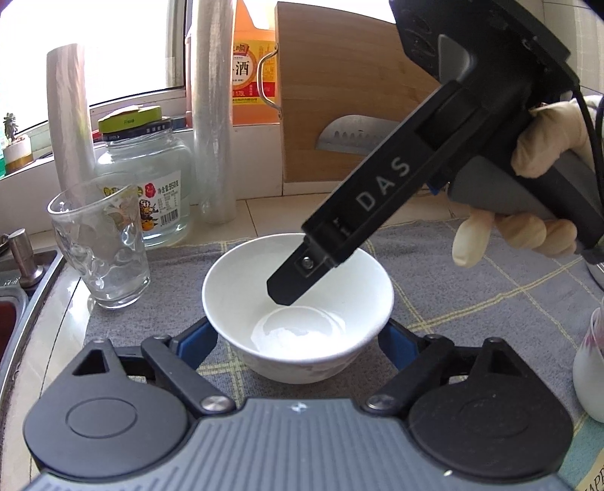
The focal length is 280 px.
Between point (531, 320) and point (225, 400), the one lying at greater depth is point (531, 320).
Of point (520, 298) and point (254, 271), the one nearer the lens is point (254, 271).
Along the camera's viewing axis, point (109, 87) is 35.6 cm out.
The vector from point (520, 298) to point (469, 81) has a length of 25.2 cm.
